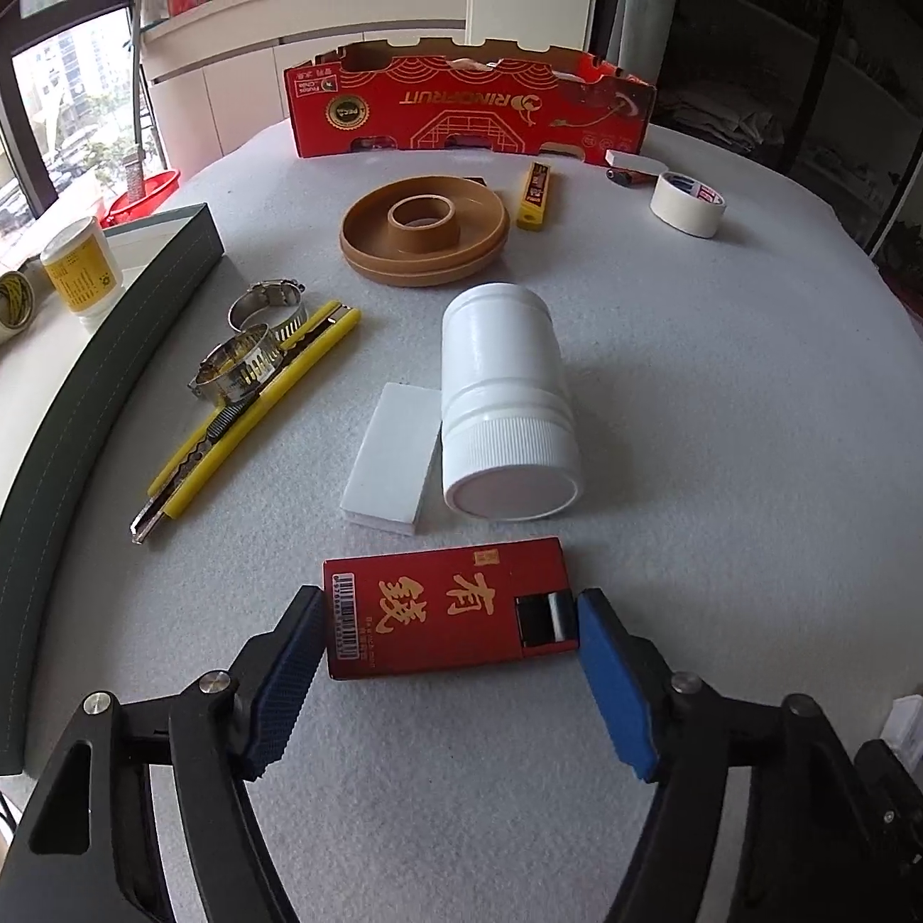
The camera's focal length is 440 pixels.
If the white block @ (391, 455) drifted to the left in the image, would it gain clearance from the tape roll?
yes
Suppose a radar at the camera lens pinged once. Would the echo off the white jar arrive before the echo off the tape roll?
yes
If the image were displayed upside down on a monitor, which of the tape roll or the white jar would a viewer see further down the screen?
the tape roll
To tow the brown spool farther from the tape roll, which way should the robot drag it, left or right?
left
